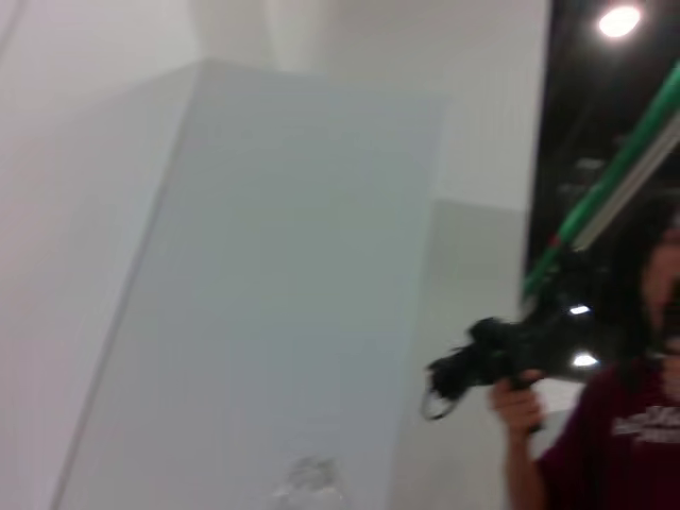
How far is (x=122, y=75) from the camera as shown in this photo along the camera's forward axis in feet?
2.394

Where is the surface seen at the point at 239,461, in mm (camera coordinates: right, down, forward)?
(-111, 243, 772)

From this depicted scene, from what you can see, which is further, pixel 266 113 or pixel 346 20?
pixel 346 20

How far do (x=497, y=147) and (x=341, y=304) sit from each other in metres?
1.638

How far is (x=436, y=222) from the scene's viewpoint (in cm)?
224.7

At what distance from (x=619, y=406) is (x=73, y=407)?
79.3cm

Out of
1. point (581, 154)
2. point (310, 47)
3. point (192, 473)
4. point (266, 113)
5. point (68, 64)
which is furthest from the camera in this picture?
point (581, 154)

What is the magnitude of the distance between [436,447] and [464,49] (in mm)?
1435

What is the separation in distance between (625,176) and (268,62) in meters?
3.593

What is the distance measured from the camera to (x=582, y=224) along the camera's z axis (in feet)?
16.411

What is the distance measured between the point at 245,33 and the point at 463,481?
1425 mm

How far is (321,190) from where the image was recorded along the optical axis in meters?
0.900

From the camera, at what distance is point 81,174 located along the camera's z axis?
67.8 centimetres

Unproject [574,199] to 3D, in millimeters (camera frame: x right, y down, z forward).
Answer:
(2145, -518, 5794)

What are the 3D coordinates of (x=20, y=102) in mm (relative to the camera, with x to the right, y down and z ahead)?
(-268, -133, 562)

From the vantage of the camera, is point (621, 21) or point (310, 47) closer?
point (310, 47)

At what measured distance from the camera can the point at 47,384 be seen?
679 millimetres

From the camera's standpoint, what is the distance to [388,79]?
7.731ft

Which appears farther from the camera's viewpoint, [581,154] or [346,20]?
[581,154]

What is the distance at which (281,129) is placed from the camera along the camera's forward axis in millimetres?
928

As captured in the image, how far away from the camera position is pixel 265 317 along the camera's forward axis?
2.736 ft

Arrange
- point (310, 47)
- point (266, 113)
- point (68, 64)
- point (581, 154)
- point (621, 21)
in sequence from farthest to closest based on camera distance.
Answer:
point (581, 154)
point (621, 21)
point (310, 47)
point (266, 113)
point (68, 64)

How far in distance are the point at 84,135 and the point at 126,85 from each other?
0.342 ft
